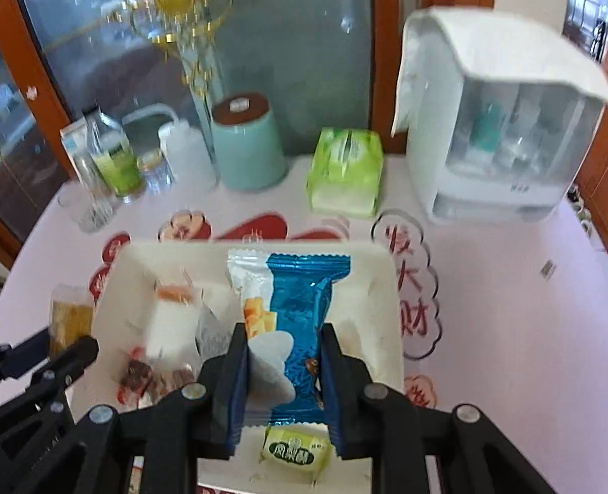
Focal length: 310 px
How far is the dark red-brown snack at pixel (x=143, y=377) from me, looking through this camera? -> 29.7 centimetres
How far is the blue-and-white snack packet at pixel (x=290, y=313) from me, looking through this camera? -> 11.2 centimetres
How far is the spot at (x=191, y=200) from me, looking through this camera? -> 49.9 centimetres
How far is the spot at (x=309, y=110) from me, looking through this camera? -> 51.8 centimetres
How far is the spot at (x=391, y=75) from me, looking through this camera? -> 43.0 centimetres
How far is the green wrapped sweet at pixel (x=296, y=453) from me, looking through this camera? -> 25.2 centimetres
